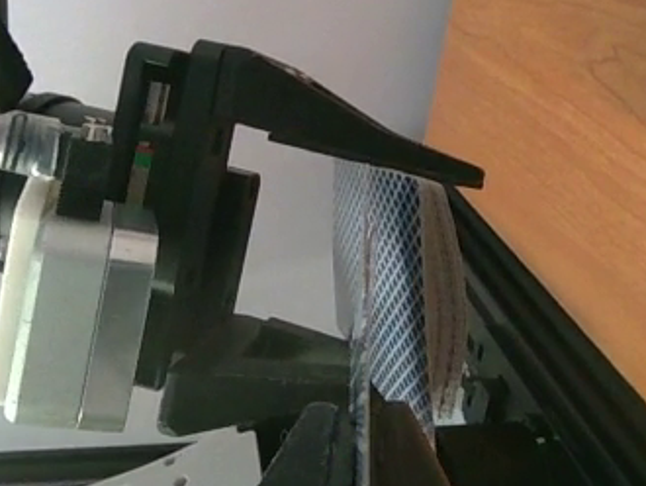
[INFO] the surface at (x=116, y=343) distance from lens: 15.9 centimetres
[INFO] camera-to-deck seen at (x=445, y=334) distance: 18.4 centimetres
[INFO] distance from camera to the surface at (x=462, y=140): 51.0 centimetres
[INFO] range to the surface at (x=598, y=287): 35.9 centimetres
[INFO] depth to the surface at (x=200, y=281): 23.0 centimetres
